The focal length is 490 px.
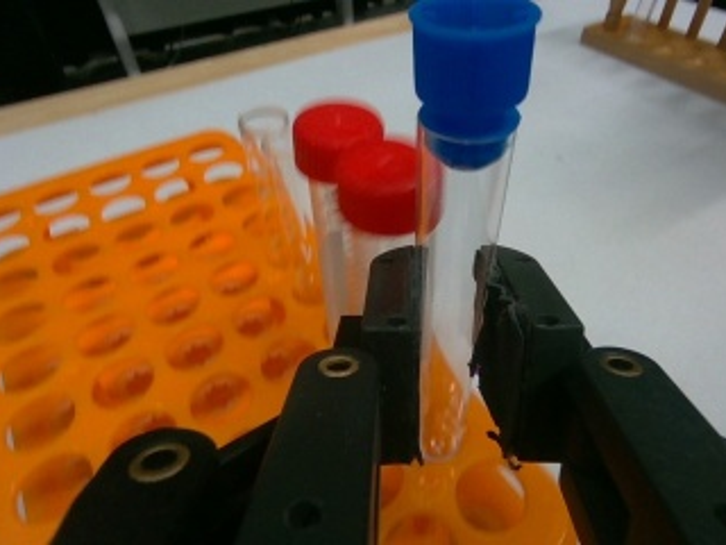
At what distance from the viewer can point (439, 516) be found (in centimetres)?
12.3

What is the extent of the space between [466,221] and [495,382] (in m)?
0.03

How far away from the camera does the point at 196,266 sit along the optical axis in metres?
0.19

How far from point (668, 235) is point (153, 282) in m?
0.26

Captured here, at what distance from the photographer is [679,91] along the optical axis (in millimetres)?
373

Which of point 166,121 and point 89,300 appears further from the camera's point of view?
point 166,121

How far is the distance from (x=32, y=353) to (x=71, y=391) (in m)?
0.03

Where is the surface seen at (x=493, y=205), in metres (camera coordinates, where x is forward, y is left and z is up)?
(0.067, -0.018, 0.009)

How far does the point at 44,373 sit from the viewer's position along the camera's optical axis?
0.16 meters

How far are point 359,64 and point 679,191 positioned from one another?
10.87 inches

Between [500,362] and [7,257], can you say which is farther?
[7,257]

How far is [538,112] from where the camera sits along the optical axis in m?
0.36

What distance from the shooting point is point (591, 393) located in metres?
0.07

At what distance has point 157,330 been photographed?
6.67 inches

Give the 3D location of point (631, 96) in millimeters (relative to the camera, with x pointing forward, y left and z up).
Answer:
(372, -213, 140)

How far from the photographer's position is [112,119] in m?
0.38

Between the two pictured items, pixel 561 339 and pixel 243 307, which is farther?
pixel 243 307

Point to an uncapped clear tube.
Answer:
(268, 194)

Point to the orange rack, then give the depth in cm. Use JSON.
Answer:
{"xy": [94, 330], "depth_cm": 17.3}
